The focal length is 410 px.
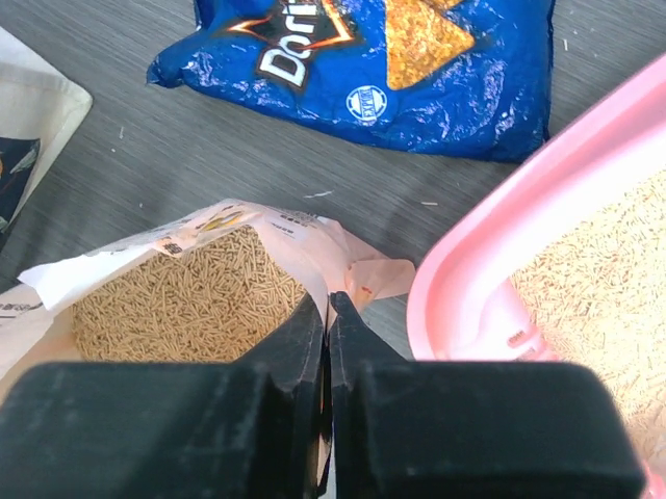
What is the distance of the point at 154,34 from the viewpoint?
1.161 ft

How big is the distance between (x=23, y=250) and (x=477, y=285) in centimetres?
39.8

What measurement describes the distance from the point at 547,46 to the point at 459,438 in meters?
0.332

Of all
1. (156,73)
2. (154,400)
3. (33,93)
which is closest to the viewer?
(154,400)

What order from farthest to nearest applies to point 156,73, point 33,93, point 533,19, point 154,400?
point 33,93
point 156,73
point 533,19
point 154,400

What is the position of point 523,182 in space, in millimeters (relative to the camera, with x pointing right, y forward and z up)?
(111, 238, 39)

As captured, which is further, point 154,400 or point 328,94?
point 328,94

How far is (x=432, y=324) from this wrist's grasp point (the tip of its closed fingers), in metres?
0.116

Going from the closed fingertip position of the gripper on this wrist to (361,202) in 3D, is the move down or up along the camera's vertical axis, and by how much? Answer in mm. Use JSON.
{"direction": "up", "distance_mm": 57}

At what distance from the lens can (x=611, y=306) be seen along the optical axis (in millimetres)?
308

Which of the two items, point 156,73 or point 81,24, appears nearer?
point 156,73

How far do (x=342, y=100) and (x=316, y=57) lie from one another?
4.4cm

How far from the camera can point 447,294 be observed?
23.7 cm

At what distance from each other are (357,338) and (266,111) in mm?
245

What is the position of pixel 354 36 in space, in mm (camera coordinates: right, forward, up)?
(15, 307, 161)

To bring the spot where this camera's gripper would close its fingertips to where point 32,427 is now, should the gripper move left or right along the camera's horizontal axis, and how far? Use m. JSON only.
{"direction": "left", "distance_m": 0.020}

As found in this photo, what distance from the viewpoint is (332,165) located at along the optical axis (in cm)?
33.8

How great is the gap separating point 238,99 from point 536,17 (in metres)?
0.215

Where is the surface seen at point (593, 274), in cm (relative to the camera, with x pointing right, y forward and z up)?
(19.8, 30.8, -2.0)

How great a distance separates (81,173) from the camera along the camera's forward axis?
1.200 feet

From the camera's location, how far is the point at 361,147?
334mm

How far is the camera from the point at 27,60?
36.2 cm

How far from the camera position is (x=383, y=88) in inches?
11.74

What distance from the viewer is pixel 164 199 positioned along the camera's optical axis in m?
0.357

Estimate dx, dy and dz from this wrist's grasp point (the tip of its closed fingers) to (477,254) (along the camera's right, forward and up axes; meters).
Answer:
(0.084, 0.082, 0.015)

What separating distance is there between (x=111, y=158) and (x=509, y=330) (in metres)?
0.351

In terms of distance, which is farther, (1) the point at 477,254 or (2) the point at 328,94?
(2) the point at 328,94
